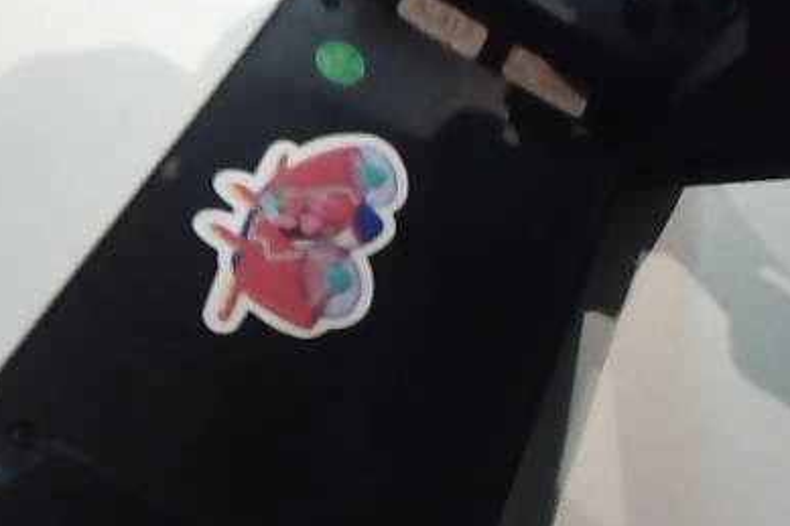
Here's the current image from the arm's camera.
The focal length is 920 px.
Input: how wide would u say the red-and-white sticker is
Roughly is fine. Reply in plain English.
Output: I'd put it at 3 cm.
